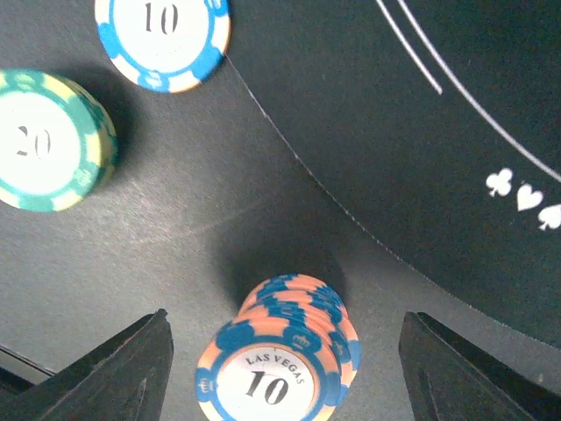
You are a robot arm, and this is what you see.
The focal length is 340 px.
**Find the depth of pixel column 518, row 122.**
I'd estimate 0.106 meters.

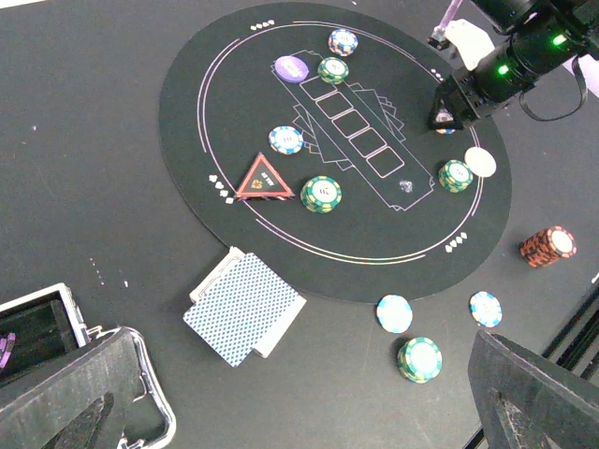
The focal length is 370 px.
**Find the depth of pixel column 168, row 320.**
I'd estimate 0.340 meters.

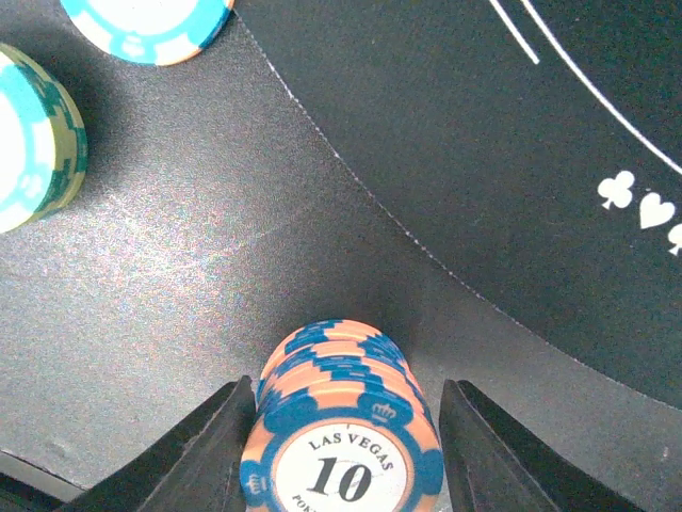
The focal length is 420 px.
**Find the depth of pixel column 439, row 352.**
I'd estimate 0.111 meters.

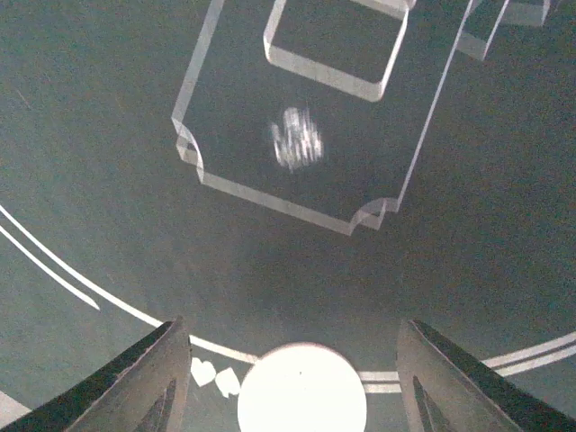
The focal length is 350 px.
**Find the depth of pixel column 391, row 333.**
I'd estimate 0.132 meters.

